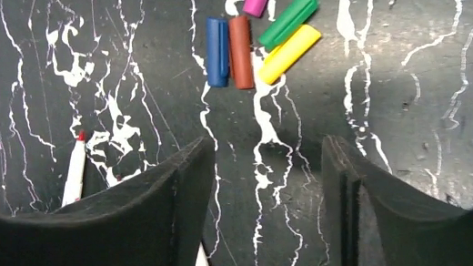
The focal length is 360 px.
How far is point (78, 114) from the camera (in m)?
0.239
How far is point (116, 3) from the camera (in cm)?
22.9
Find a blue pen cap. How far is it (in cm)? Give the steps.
Position in the image: (216, 27)
Edge pixels: (217, 18), (217, 86)
Apparent size = 86 − 18 = 68 px
Physical size ≈ 4.0 cm
Distance = focal length × physical size ÷ apparent size = 360 × 4.0 ÷ 68 = 21.2 cm
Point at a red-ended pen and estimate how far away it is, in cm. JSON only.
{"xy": [73, 187], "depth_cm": 23.5}
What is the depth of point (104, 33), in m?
0.232
